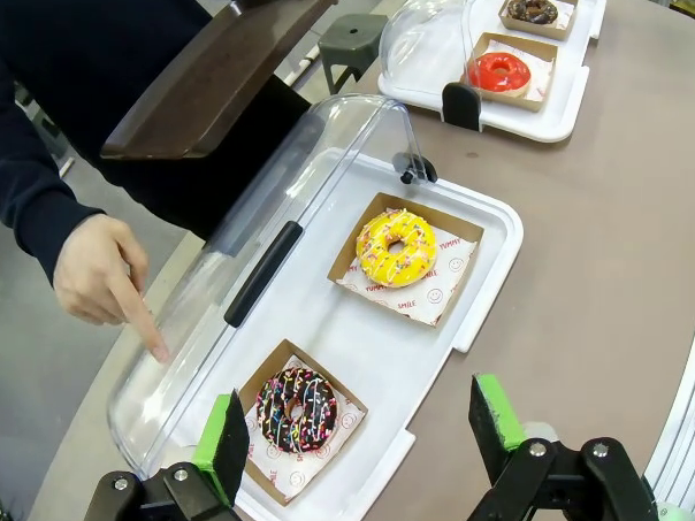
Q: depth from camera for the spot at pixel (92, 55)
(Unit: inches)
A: Depth: 17.2 in.
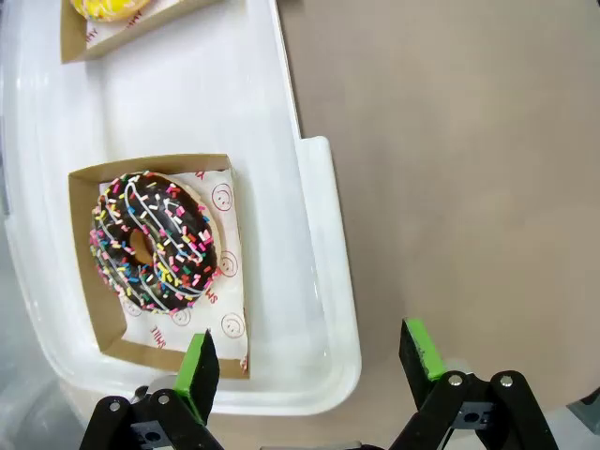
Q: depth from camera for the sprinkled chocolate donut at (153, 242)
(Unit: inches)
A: Depth: 7.6 in.
